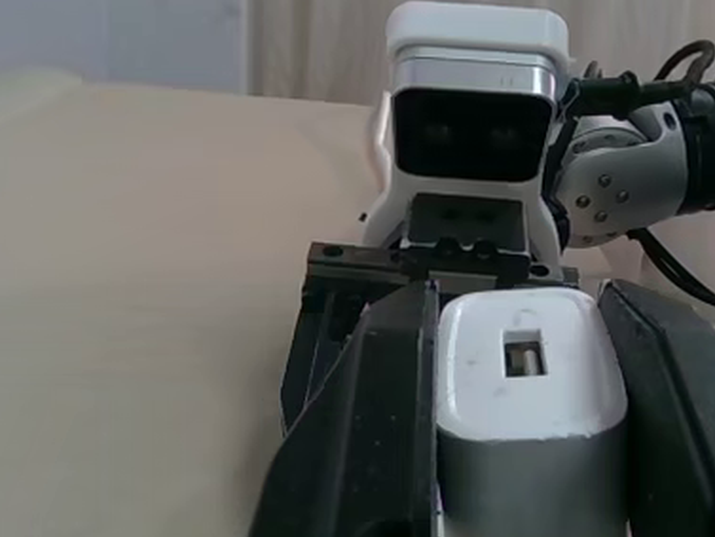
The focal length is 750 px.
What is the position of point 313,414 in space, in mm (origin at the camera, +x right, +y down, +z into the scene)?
(-4, 14, 74)

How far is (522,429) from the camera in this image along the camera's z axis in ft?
0.247

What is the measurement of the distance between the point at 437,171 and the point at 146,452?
116 millimetres

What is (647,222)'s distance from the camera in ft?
0.957

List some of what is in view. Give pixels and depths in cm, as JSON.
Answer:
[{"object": "white charger", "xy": [530, 437], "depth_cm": 7.4}]

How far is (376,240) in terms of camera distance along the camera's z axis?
0.732ft

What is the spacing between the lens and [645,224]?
293 mm

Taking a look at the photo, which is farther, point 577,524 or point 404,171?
point 404,171

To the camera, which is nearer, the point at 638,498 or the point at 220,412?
the point at 638,498

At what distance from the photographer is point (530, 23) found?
0.180 meters

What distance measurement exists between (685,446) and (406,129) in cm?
13.5

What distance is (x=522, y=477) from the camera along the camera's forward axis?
76 mm

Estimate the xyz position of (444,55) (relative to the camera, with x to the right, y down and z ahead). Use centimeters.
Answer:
(2.1, -5.2, 17.8)

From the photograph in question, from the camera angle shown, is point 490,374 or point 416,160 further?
point 416,160

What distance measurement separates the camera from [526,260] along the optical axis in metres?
0.201

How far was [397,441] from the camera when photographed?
67mm

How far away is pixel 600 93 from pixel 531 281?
3.74 inches
